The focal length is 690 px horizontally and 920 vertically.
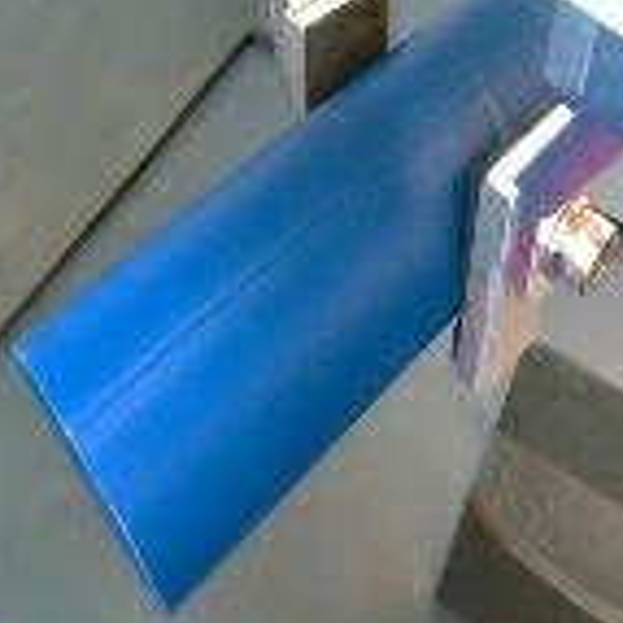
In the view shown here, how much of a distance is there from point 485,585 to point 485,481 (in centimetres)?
6.0

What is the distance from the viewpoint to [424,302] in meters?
0.130

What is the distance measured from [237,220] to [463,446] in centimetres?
25.9

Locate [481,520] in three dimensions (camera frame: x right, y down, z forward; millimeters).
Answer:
(66, 61, 255)

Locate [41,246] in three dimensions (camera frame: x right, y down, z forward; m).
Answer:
(-0.148, -0.026, 0.392)

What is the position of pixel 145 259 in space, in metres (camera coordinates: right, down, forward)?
(-0.027, -0.006, 0.115)

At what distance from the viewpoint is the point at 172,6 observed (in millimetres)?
462

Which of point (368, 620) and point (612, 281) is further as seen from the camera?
point (612, 281)

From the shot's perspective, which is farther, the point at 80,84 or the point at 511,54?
the point at 80,84

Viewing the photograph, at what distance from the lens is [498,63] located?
0.142 m

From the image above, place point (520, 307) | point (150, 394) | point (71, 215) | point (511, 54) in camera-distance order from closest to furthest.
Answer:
point (150, 394)
point (520, 307)
point (511, 54)
point (71, 215)

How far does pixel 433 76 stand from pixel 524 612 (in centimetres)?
20.1

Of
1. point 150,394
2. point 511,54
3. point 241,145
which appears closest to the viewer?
point 150,394

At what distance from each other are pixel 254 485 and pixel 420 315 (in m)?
0.041

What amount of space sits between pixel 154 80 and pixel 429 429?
0.241m

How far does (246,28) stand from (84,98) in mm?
135

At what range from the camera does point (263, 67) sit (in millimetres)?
499

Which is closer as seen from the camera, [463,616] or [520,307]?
[520,307]

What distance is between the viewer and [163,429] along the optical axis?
101 mm

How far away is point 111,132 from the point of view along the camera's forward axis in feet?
1.401

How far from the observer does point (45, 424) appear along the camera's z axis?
35.4cm

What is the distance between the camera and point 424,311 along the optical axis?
0.428 ft

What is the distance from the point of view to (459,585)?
291 mm
